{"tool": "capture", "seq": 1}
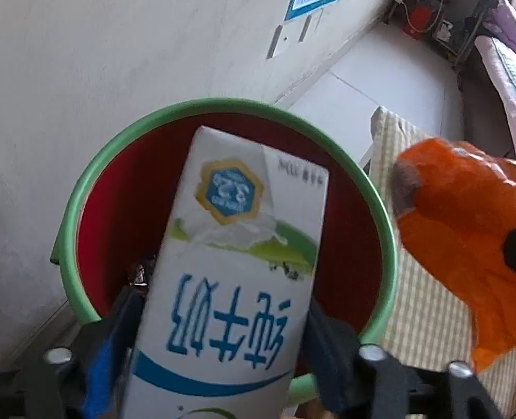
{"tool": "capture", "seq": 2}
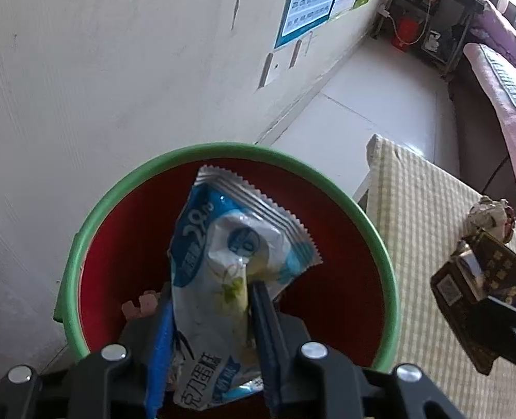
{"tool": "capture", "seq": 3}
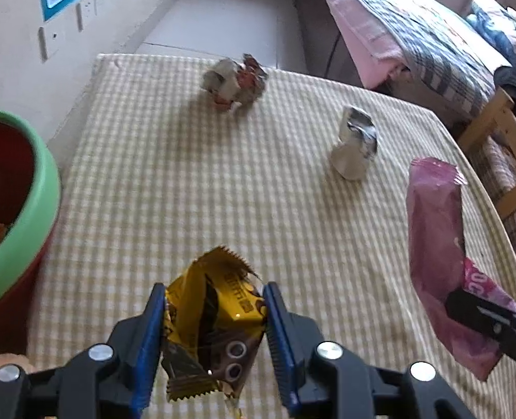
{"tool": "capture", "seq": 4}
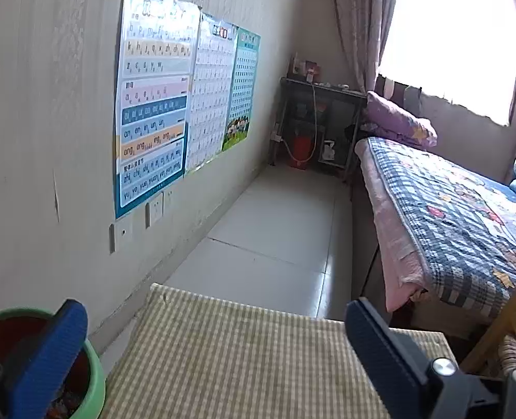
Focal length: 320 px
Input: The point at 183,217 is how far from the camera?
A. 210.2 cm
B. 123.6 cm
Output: B
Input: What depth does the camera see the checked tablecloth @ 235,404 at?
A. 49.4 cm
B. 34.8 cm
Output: B
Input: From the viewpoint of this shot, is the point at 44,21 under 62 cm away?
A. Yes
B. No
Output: A
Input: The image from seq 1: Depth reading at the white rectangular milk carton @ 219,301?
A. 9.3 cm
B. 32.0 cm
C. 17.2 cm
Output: A
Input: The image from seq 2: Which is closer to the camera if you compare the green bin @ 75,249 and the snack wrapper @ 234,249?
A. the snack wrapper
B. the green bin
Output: A
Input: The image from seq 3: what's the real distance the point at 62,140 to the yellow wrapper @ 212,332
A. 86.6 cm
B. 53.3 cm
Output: A
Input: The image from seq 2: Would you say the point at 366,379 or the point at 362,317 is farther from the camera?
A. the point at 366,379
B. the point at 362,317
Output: B
